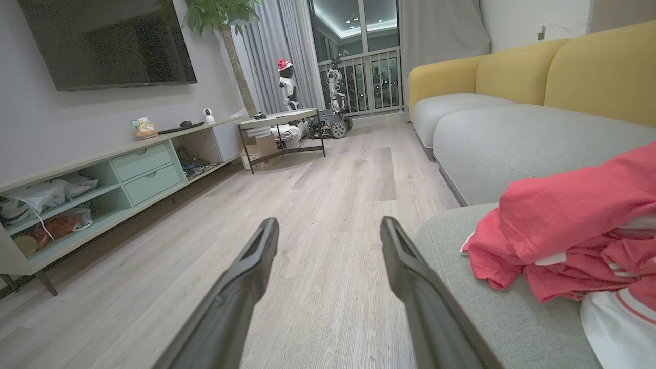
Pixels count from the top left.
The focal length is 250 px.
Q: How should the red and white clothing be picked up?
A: Grip a loose fold and lift gently.
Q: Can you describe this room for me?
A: This is a living room with a pale wood-look floor, a long sofa with a yellow back and grey seats, and a low cabinet beneath a wall-mounted TV. At the far end, grey curtains frame glass doors, with a tree-like plant, a small table and some robot-like machines nearby. The two dark fingers of a gripper reach in from the bottom of the view.
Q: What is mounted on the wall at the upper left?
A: It is a flat-screen TV with a dark screen.
Q: How far back from the lens is the low green-drawered cabinet @ (127, 169)?
A: Around 1.48 m.
Q: Depth order question: does the point at (152, 143) come after the point at (524, 116) going away from the camera?
A: yep
